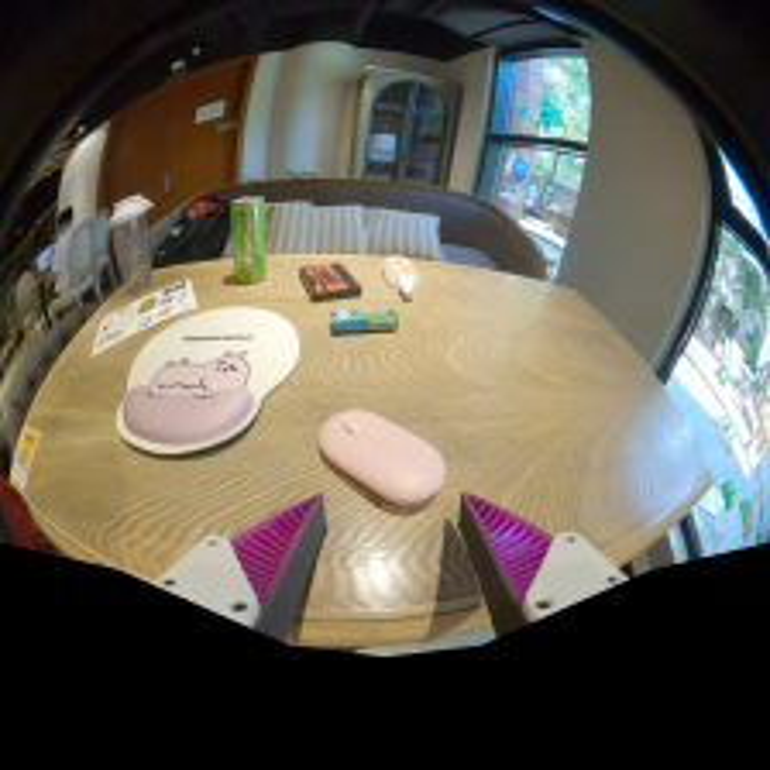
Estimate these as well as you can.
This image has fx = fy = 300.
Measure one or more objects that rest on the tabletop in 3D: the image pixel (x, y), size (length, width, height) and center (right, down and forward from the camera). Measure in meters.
pink computer mouse: [386, 458], [0.101, 0.055, 0.020], [-0.003, 0.056, 0.231] m

